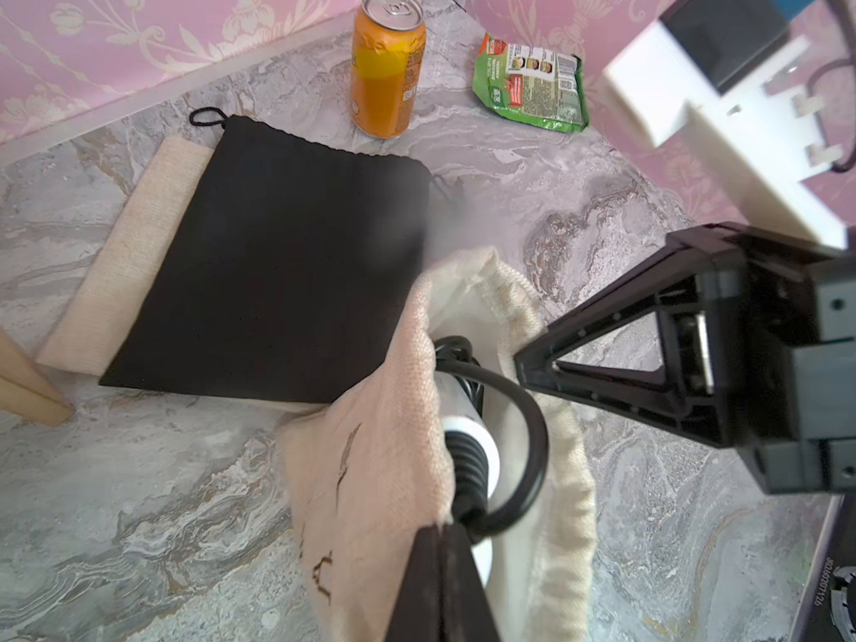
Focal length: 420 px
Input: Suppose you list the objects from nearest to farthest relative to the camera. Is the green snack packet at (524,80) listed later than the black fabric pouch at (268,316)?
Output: yes
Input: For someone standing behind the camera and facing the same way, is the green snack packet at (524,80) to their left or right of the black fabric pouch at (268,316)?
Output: right
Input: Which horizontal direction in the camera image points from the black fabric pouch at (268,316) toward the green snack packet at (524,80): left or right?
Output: right
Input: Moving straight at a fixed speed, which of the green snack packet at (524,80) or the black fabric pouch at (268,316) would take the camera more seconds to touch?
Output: the green snack packet
